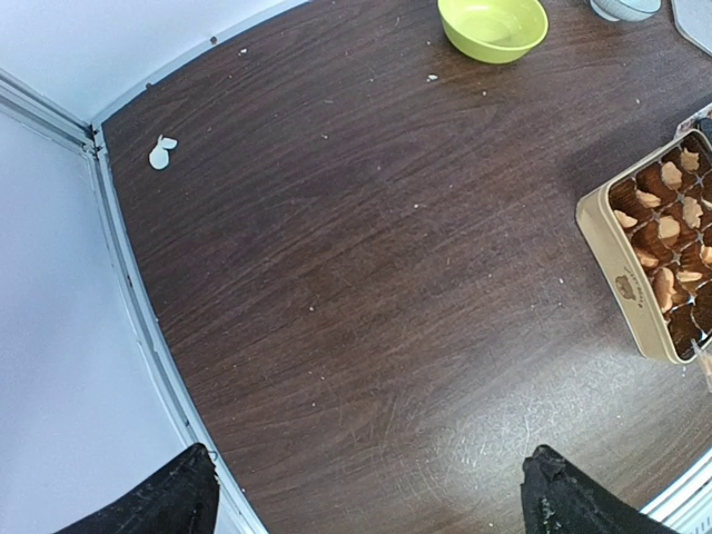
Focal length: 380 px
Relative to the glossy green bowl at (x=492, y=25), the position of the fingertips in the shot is lower.
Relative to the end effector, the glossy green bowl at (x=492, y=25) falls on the right.
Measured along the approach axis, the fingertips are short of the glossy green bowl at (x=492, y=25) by 35.7 centimetres.
